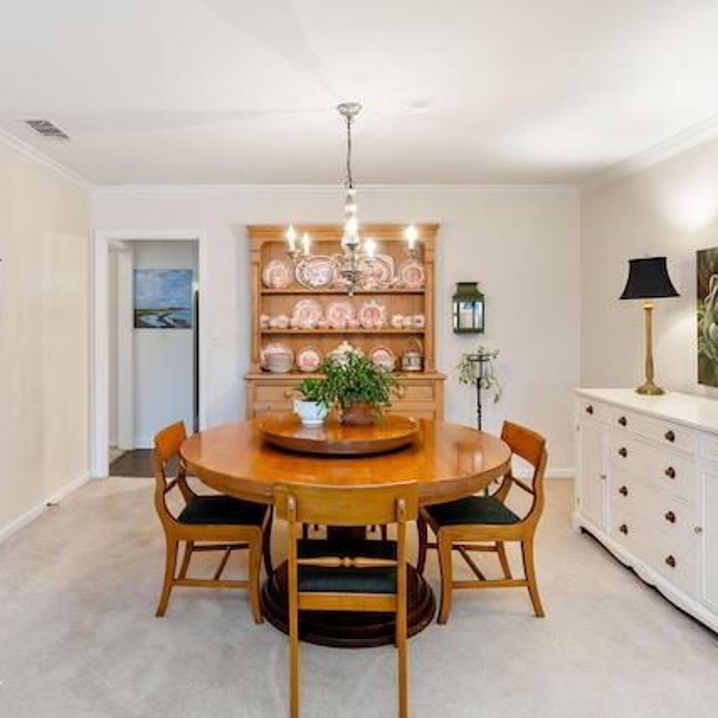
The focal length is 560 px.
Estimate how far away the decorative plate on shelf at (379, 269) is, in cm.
473.4
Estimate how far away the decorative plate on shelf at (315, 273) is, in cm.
471.1
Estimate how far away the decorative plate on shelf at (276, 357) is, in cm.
463.7
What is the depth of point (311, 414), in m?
2.783
